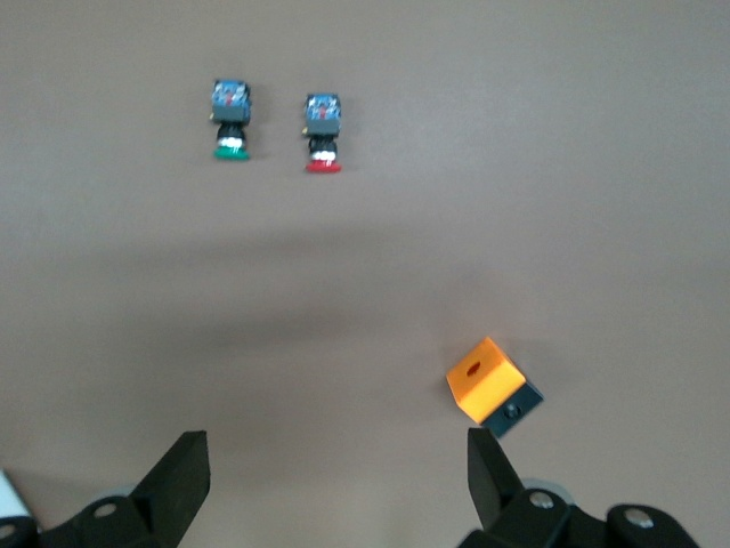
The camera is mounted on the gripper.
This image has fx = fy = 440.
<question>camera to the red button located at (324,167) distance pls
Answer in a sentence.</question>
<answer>From the viewpoint of this photo, the red button located at (324,167) is 473 millimetres away.</answer>
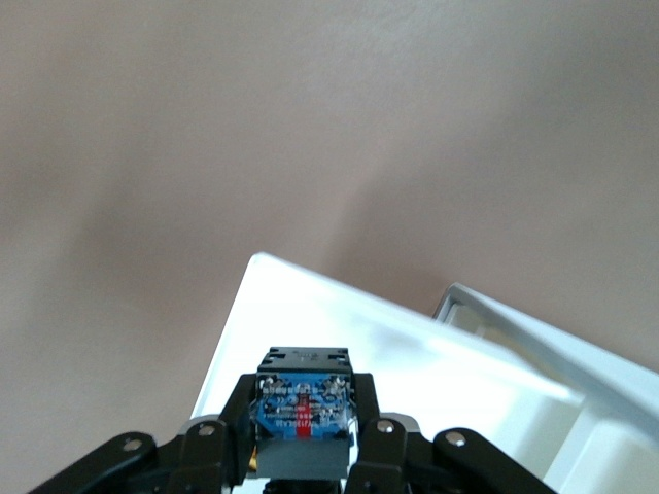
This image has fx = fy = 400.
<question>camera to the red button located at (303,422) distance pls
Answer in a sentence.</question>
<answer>From the viewpoint of this photo, the red button located at (303,422) is 143 millimetres away.</answer>
